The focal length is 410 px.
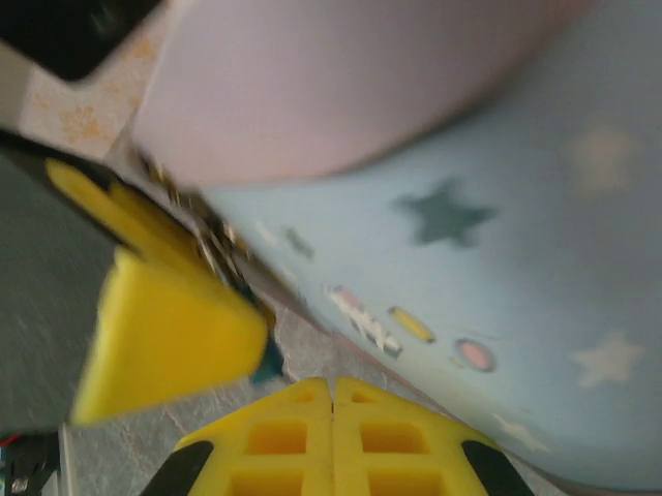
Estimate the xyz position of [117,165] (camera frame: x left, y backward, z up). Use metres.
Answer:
(0.282, -0.519, 0.102)

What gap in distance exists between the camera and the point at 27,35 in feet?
0.319

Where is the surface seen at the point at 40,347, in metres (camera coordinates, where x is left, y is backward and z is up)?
(0.056, -0.076, -0.019)

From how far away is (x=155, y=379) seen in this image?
0.082m

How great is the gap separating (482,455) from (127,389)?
0.066 m

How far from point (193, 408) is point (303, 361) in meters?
0.092

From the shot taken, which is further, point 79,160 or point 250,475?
point 79,160

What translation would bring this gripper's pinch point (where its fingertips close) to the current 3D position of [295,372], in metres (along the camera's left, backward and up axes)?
(0.021, -0.118, -0.032)

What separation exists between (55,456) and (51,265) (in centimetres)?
36.8

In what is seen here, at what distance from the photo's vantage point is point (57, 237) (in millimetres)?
76

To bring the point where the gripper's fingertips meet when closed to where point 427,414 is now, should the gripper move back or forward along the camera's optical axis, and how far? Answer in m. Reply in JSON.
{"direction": "back", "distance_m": 0.021}

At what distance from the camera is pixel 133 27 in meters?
0.120

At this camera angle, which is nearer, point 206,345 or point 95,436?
point 206,345

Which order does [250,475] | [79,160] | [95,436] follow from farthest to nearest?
[95,436]
[79,160]
[250,475]

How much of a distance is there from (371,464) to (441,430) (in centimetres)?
1.5

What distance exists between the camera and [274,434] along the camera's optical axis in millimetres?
73

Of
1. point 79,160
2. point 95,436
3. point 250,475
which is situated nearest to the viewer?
point 250,475

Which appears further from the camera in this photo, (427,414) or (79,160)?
(79,160)

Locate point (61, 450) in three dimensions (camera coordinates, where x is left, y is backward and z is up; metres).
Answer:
(0.232, -0.339, -0.174)

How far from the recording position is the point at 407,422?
71 millimetres

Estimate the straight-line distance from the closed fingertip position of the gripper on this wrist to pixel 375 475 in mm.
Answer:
35

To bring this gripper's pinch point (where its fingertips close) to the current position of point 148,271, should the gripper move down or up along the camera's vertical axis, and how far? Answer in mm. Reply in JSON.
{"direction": "up", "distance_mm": 30}

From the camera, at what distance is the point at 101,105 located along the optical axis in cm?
58.8

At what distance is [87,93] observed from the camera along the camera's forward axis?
1.875 ft

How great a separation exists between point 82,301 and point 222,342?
0.095 feet

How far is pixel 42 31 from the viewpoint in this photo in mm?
99
